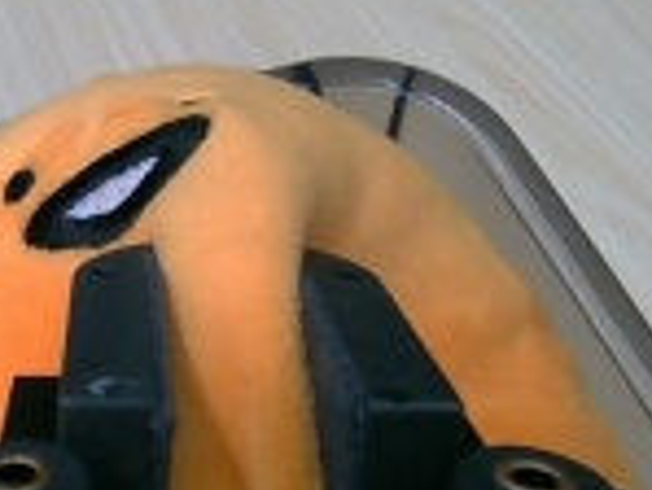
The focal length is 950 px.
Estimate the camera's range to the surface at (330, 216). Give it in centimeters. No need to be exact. 13 cm.
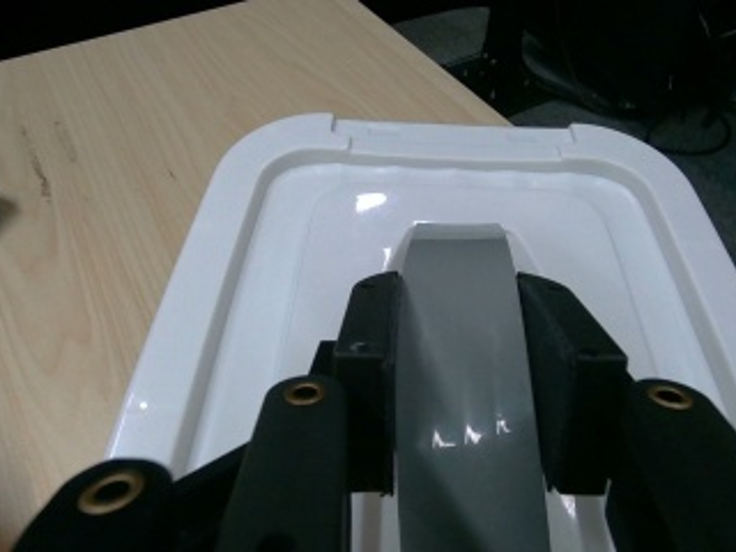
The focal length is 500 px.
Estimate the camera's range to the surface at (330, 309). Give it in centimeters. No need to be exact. 15 cm.
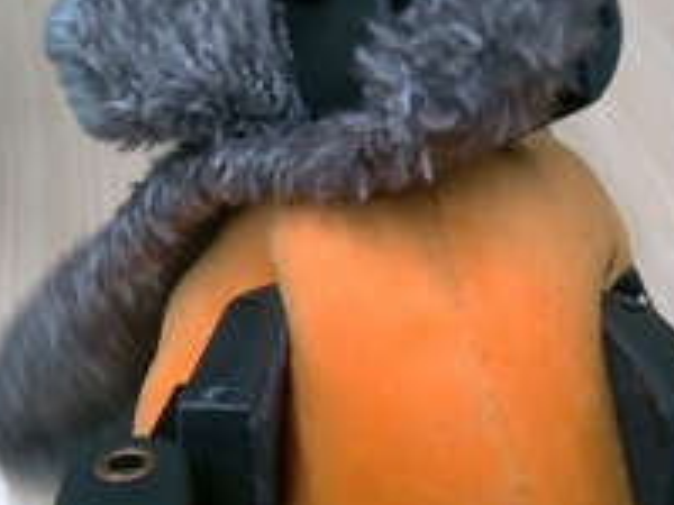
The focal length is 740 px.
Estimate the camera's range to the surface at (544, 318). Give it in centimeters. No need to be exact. 8 cm.
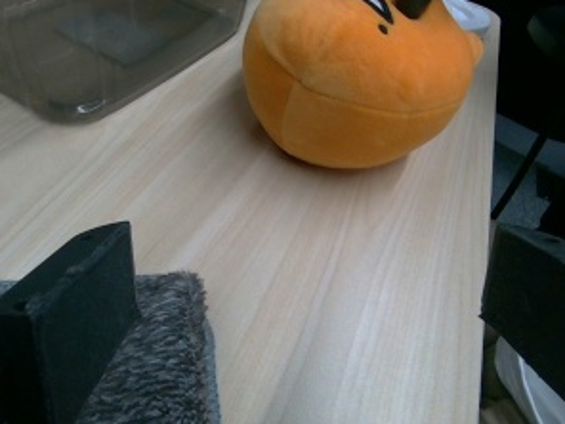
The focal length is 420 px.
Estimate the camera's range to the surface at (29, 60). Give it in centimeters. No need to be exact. 21 cm.
